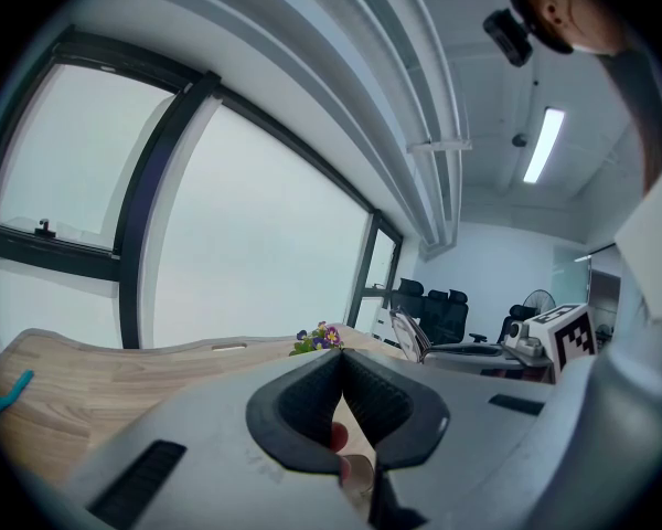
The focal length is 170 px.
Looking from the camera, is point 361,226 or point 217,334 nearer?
point 217,334

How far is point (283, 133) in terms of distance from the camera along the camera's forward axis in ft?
2.597

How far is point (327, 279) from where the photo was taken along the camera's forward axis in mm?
1383

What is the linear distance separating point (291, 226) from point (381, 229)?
116.3 centimetres

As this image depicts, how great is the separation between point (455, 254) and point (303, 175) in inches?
116.11

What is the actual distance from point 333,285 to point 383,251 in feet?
3.210

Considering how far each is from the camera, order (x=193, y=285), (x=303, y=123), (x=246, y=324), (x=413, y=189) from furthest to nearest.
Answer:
1. (x=413, y=189)
2. (x=246, y=324)
3. (x=303, y=123)
4. (x=193, y=285)

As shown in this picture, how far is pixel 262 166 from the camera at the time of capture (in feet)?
2.671

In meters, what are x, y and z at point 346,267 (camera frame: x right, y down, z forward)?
(0.152, 0.026, 1.571)

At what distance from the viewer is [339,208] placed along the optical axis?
135.2cm

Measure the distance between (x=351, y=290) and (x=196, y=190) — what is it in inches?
58.04

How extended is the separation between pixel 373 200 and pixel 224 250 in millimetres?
1316

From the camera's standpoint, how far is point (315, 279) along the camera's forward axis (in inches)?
50.40

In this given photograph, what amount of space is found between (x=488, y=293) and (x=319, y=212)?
3.035m

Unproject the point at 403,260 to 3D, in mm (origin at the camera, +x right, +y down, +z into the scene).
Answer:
(1055, -77, 2303)

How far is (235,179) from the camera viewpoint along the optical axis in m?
0.731

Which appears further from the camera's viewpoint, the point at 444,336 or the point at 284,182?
the point at 444,336

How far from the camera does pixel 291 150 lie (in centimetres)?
92.3

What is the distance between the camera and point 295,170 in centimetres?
97.4

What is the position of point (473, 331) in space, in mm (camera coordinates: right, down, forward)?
(2434, 1132, 2166)

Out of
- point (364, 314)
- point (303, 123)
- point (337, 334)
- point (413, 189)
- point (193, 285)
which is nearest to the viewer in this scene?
point (337, 334)

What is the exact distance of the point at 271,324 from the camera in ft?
3.419

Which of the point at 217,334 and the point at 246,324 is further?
the point at 246,324
